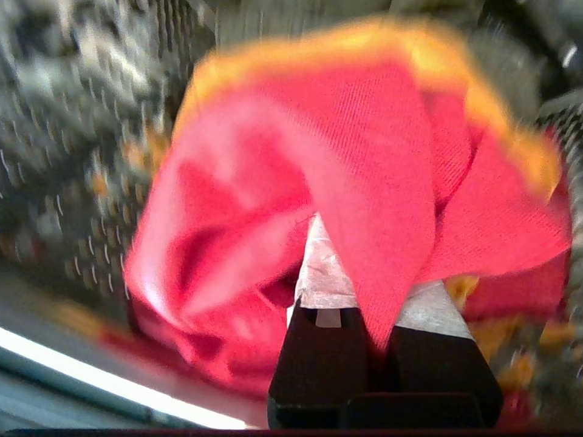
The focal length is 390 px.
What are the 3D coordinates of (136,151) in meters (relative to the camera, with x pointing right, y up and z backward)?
(-0.111, 0.048, -0.290)

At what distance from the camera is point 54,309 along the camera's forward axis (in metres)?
0.156

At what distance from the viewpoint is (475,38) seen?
14.13 inches

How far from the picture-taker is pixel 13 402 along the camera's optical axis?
135 millimetres

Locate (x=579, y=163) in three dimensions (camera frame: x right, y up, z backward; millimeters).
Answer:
(229, 44, -290)

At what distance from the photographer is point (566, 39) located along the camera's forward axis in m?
0.347

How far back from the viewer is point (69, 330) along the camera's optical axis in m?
0.150

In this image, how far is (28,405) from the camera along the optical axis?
0.446 ft

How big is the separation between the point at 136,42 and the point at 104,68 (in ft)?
0.134

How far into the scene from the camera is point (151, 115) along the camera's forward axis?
309 millimetres

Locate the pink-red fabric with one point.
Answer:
[375,151]

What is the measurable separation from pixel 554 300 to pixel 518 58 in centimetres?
24.8

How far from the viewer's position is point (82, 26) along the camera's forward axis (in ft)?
1.030
